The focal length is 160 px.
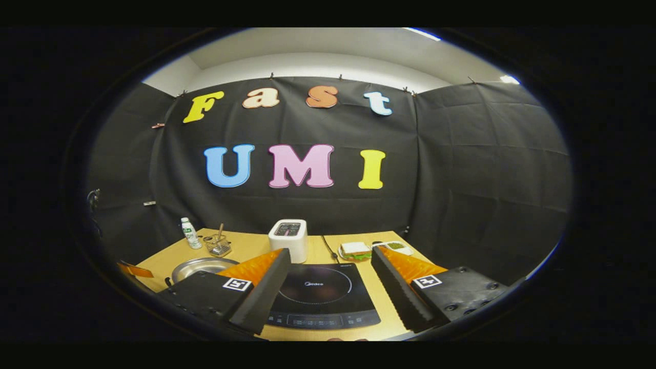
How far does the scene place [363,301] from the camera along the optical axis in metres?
0.294

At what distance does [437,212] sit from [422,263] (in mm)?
959

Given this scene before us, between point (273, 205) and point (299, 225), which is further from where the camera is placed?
point (273, 205)

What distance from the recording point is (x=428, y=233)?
856mm

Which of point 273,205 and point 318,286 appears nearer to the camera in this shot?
point 318,286

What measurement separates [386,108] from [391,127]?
0.170 metres

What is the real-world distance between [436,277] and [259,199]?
91.3 cm

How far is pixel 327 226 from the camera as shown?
0.928m

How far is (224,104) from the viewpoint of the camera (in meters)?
0.616

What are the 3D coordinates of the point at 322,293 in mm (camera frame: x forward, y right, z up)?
(330, -17, -291)

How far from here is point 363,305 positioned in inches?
10.92

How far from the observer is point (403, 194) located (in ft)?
3.173

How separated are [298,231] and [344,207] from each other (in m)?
0.423

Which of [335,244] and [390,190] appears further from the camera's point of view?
[390,190]

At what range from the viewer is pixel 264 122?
29.90 inches

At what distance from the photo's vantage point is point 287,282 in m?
0.370

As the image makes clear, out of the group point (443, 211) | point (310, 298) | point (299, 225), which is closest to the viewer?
point (310, 298)

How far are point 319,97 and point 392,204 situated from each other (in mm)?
927

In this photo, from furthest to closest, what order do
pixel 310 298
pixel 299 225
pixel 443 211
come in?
pixel 443 211 → pixel 299 225 → pixel 310 298

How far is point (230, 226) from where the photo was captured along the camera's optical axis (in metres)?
0.846

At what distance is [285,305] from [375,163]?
91.3 centimetres

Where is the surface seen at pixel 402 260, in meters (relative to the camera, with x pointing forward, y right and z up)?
(0.105, 0.060, -0.059)

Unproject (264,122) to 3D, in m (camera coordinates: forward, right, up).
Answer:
(0.760, -0.380, 0.502)
